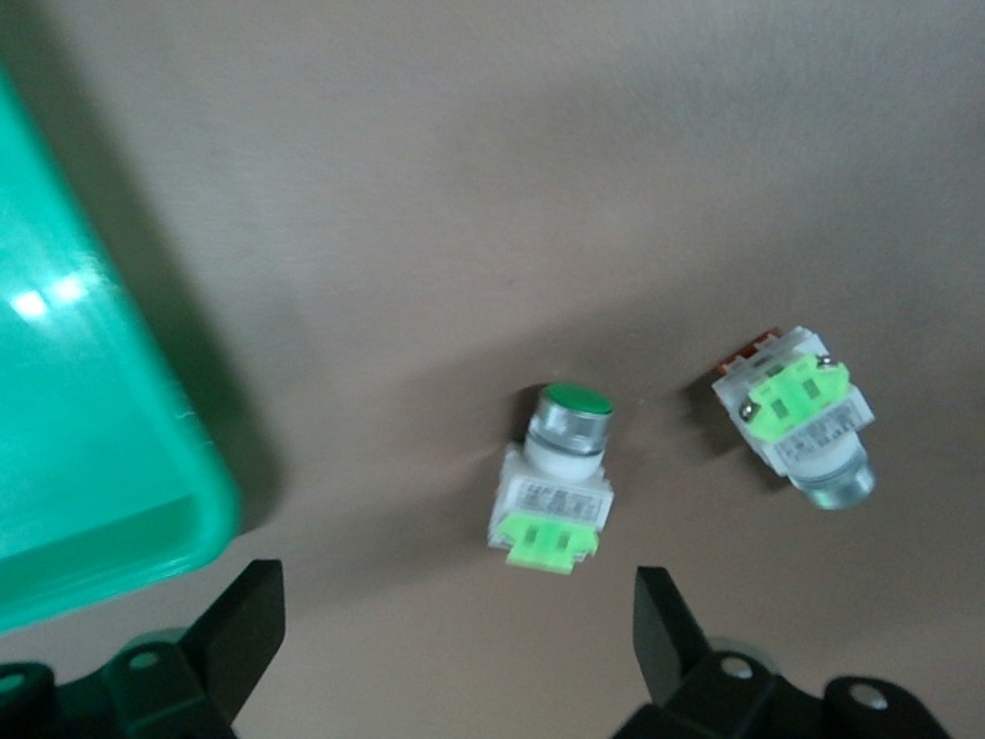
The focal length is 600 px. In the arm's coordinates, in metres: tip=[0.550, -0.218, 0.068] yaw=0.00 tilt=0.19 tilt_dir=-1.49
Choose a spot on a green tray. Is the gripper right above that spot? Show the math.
Green tray: pixel (94, 462)
Going straight down, the gripper lands at: (468, 481)
Gap right in the image ≈ -0.144 m
Gap up in the image ≈ 0.013 m
Image right, in the arm's axes = (cos(yaw), sin(yaw)) = (cos(0.00), sin(0.00)) = (1.000, 0.000)
Image up, in the arm's axes = (-sin(yaw), cos(yaw)) = (0.000, 1.000)
Move = gap right * image right + gap up * image up = -0.144 * (1.000, 0.000) + 0.013 * (0.000, 1.000) = (-0.144, 0.013) m
New position = tip + move = (0.550, -0.218) + (-0.144, 0.013) = (0.406, -0.205) m
Length of the move = sqrt((-0.144)^2 + 0.013^2) = 0.145 m
Lined up (within 0.02 m)? 0.145 >= 0.02, so no
